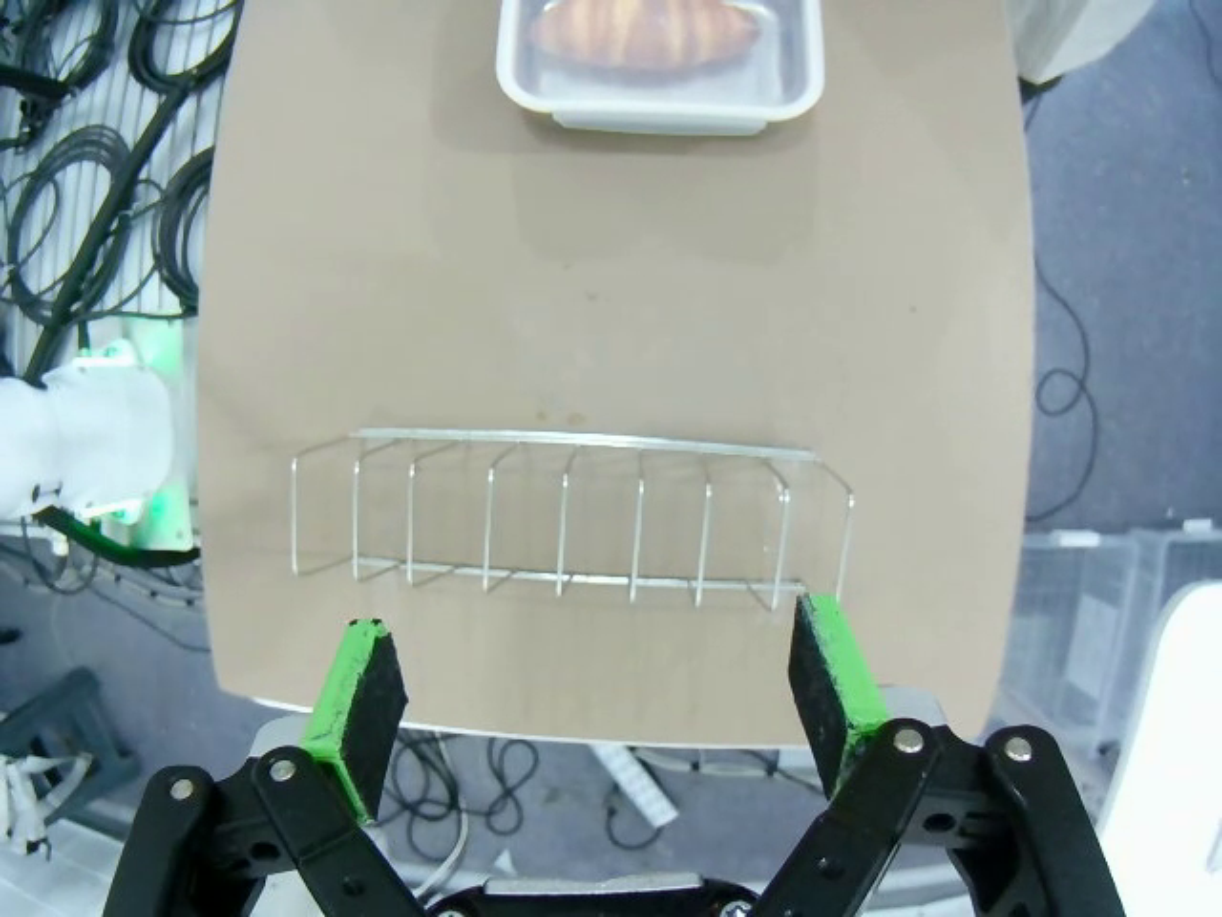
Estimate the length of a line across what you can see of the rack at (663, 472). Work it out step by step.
Real size ≈ 10.7 cm
Edge pixels: (564, 594), (576, 432)
Size in the image = √((576 − 564)² + (594 − 432)²) = 162 px
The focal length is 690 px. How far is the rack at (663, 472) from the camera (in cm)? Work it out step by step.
Depth = focal length × real size ÷ size in the image = 690 × 10.7 ÷ 162 = 45.6 cm
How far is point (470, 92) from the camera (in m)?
0.43
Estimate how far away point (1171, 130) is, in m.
1.20
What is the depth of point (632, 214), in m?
0.43
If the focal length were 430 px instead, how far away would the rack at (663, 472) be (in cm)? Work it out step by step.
Depth = focal length × real size ÷ size in the image = 430 × 10.7 ÷ 162 = 28.4 cm
